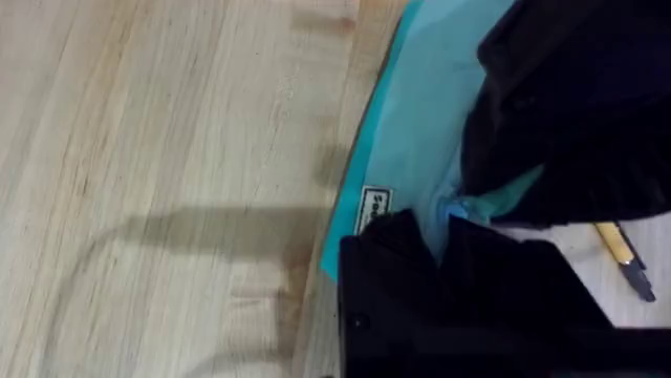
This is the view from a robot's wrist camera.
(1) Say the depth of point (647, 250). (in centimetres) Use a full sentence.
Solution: In this image, the depth of point (647, 250) is roughly 28.9 cm.
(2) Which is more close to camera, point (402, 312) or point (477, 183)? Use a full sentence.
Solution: In this photo, of point (402, 312) and point (477, 183), the one closer to the camera is point (402, 312).
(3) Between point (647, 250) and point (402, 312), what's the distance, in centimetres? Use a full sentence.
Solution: Point (402, 312) lies at a distance from point (647, 250) of about 26.7 cm.
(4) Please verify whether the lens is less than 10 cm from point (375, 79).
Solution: no
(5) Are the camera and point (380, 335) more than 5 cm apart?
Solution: yes
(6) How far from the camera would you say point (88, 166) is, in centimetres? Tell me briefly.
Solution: The picture puts point (88, 166) at a depth of 23.8 cm.
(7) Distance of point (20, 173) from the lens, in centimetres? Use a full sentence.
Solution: From the look of it, point (20, 173) is 23.1 cm from the camera.
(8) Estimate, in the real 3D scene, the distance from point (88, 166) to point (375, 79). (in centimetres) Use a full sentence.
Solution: The vector from point (88, 166) to point (375, 79) has a length of 19.8 cm.
